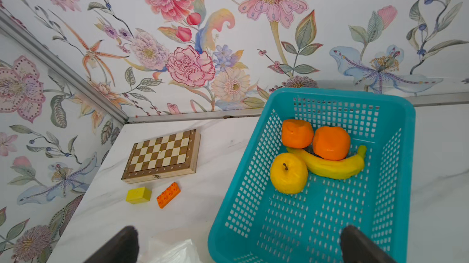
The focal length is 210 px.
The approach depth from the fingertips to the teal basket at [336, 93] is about 331 mm.
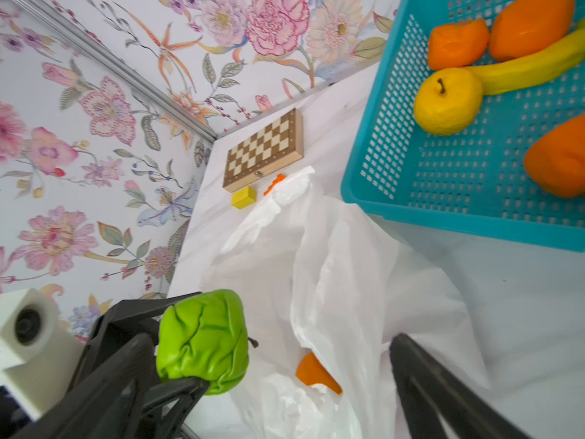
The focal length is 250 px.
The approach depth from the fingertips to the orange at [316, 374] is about 116 mm.
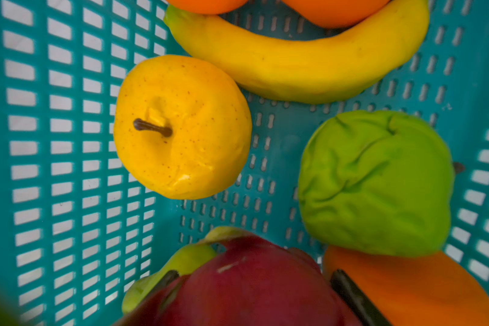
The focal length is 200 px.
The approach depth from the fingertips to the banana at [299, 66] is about 60 mm.
